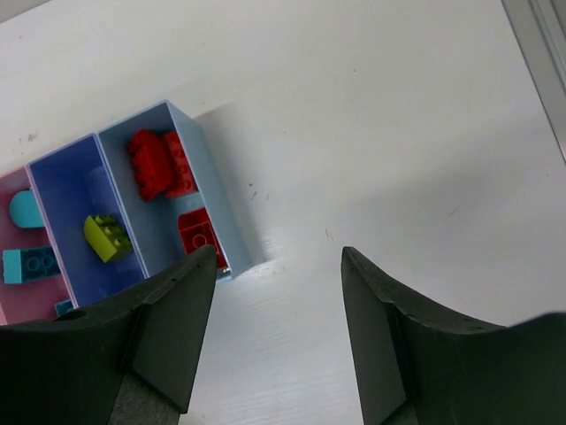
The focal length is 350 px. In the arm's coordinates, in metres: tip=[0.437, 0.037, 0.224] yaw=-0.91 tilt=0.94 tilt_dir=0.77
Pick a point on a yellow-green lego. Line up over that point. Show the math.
Yellow-green lego: at (107, 238)
Where the gripper would land: (318, 242)
Gap right in the picture ≈ -0.206 m
Gap up in the picture ≈ 0.003 m
Picture right, in the arm's axes = (cos(yaw), sin(yaw)) = (cos(-0.91), sin(-0.91)) = (0.614, -0.790)
Picture up, in the arm's axes = (-sin(yaw), cos(yaw)) = (0.790, 0.614)
Move = gap right × picture right + gap up × picture up = -0.206 × (0.614, -0.790) + 0.003 × (0.790, 0.614) = (-0.124, 0.165) m
Target = tip + move = (0.437, 0.037) + (-0.124, 0.165) = (0.313, 0.202) m
Distance to move = √((-0.124)² + 0.165²) = 0.206 m
Lined up before the move (within 0.02 m)? 0.206 ≥ 0.02, so no
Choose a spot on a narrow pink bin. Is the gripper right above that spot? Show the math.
Narrow pink bin: at (26, 301)
Where the gripper would land: (318, 242)
Gap right in the picture ≈ -0.287 m
Gap up in the picture ≈ -0.059 m
Picture right, in the arm's axes = (cos(yaw), sin(yaw)) = (cos(-0.91), sin(-0.91)) = (0.614, -0.790)
Picture up, in the arm's axes = (-sin(yaw), cos(yaw)) = (0.790, 0.614)
Move = gap right × picture right + gap up × picture up = -0.287 × (0.614, -0.790) + (-0.059) × (0.790, 0.614) = (-0.223, 0.191) m
Target = tip + move = (0.437, 0.037) + (-0.223, 0.191) = (0.214, 0.228) m
Distance to move = √((-0.223)² + 0.191²) = 0.294 m
Lined up (within 0.02 m)? 0.294 ≥ 0.02, so no
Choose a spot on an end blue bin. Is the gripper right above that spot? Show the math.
End blue bin: at (72, 185)
Where the gripper would land: (318, 242)
Gap right in the picture ≈ -0.252 m
Gap up in the picture ≈ 0.058 m
Picture right, in the arm's axes = (cos(yaw), sin(yaw)) = (cos(-0.91), sin(-0.91)) = (0.614, -0.790)
Picture up, in the arm's axes = (-sin(yaw), cos(yaw)) = (0.790, 0.614)
Move = gap right × picture right + gap up × picture up = -0.252 × (0.614, -0.790) + 0.058 × (0.790, 0.614) = (-0.109, 0.235) m
Target = tip + move = (0.437, 0.037) + (-0.109, 0.235) = (0.328, 0.272) m
Distance to move = √((-0.109)² + 0.235²) = 0.259 m
Lined up (within 0.02 m)? 0.259 ≥ 0.02, so no
